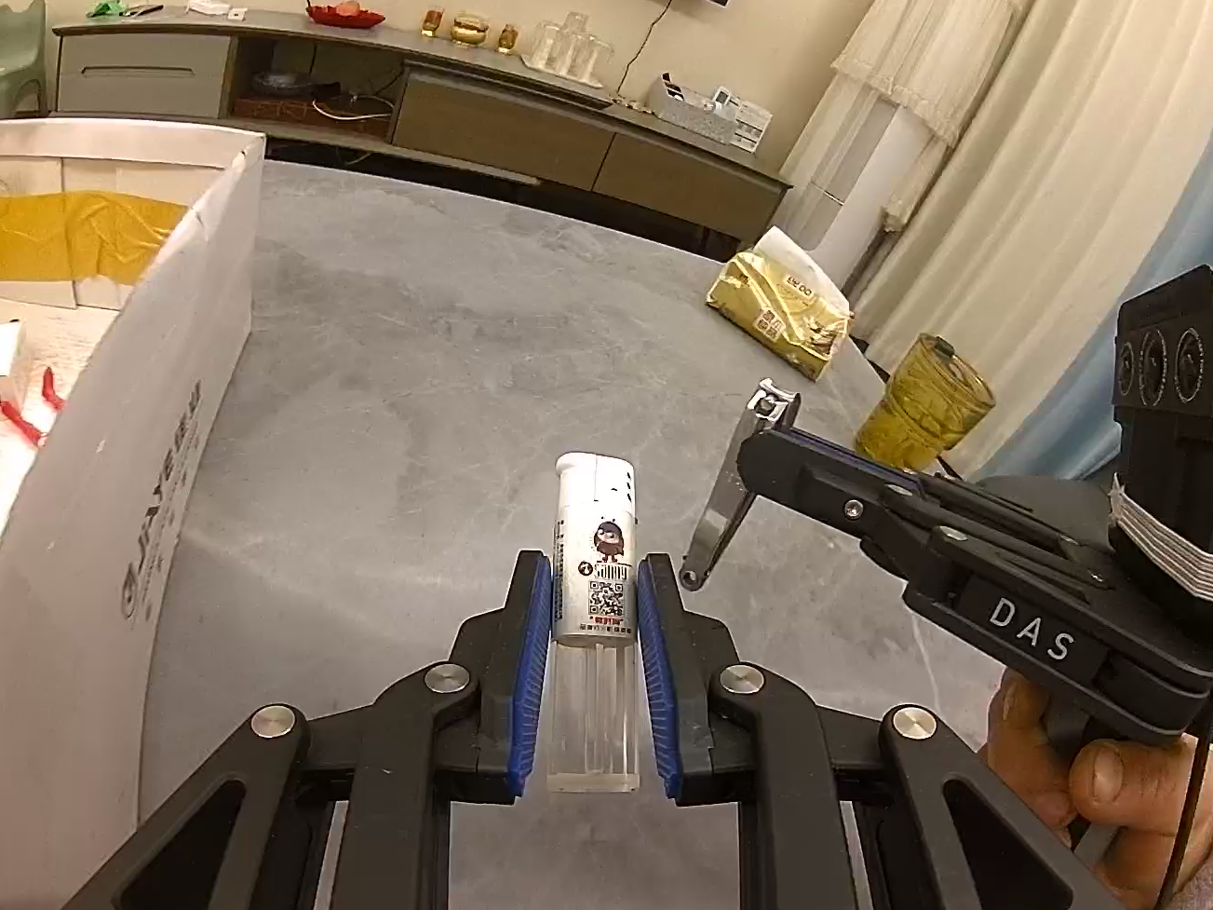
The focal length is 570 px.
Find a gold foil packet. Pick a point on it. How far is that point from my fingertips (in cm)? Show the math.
Where the fingertips would meet: at (591, 569), depth ~ 13.1 cm
Gold foil packet: at (755, 291), depth ~ 50.9 cm
Forward = object depth - fingertip depth = 50.9 - 13.1 = 37.8 cm
Right of the fingertips ~ 15.2 cm
Down from the fingertips ~ -15.5 cm
Total distance = sqrt(forward**2 + right**2 + down**2) = sqrt(37.8**2 + 15.2**2 + (-15.5)**2) = 43.6 cm
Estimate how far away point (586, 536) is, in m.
0.127
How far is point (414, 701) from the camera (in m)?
0.072
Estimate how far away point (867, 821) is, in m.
0.060
